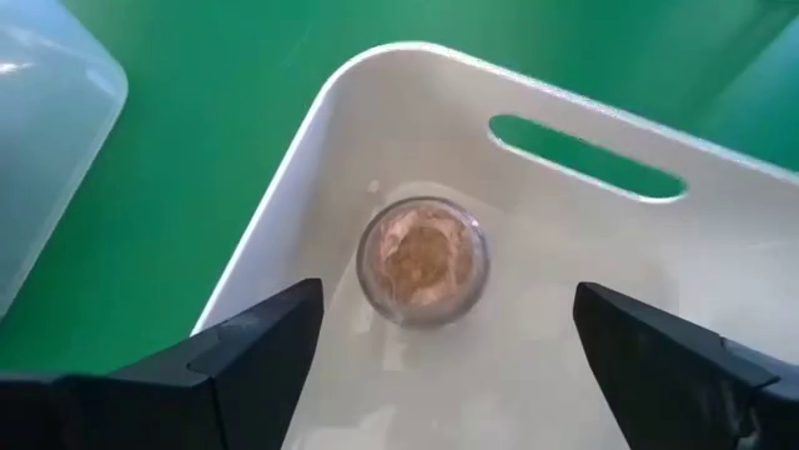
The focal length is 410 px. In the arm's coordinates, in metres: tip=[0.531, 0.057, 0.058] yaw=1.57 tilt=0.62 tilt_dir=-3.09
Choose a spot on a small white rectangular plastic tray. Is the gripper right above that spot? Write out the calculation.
Small white rectangular plastic tray: at (481, 385)
Where the gripper would land: (439, 301)
Error right in the picture ≈ 0.018 m
Error up in the picture ≈ -0.028 m
Picture right, in the arm's axes = (cos(yaw), sin(yaw)) = (cos(1.57), sin(1.57)) = (0.001, 1.000)
Picture up, in the arm's axes = (-sin(yaw), cos(yaw)) = (-1.000, 0.001)
Move = error right · picture right + error up · picture up = 0.018 · (0.001, 1.000) + (-0.028) · (-1.000, 0.001) = (0.028, 0.018) m
New position = tip + move = (0.531, 0.057) + (0.028, 0.018) = (0.559, 0.075) m
Distance to move = √(0.028² + 0.018²) = 0.033 m
Lined up (within 0.02 m)? 0.033 ≥ 0.02, so no
